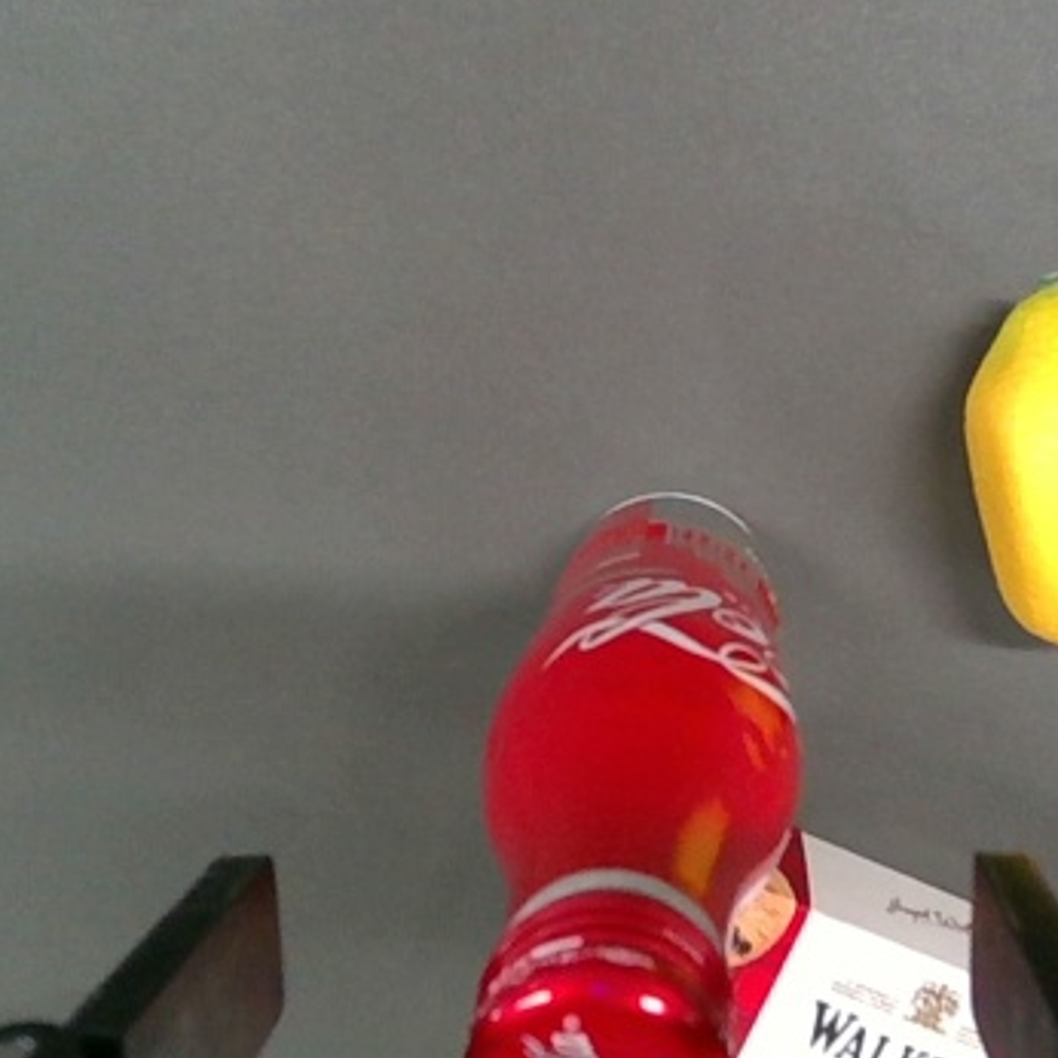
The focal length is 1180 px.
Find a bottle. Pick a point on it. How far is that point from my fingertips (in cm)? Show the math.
Where the fingertips would meet: at (613, 877), depth ~ 15.5 cm
Bottle: at (643, 762), depth ~ 15.5 cm
Ahead = object depth - fingertip depth = 15.5 - 15.5 = 0.0 cm
Right of the fingertips ~ 0.4 cm
Down from the fingertips ~ -1.5 cm
Distance = sqrt(ahead**2 + right**2 + down**2) = sqrt(0.0**2 + 0.4**2 + (-1.5)**2) = 1.6 cm
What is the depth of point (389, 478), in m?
0.292
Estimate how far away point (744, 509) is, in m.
0.294
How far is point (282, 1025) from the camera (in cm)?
31.6
